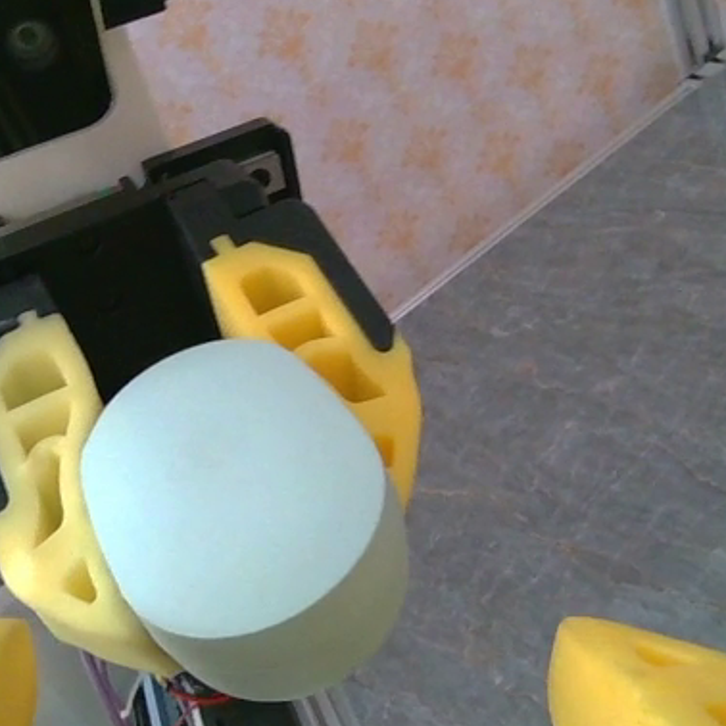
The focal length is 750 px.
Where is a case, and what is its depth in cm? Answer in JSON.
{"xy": [235, 492], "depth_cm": 9.9}
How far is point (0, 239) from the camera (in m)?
0.154
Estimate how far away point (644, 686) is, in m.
0.072
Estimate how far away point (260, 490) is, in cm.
9.8
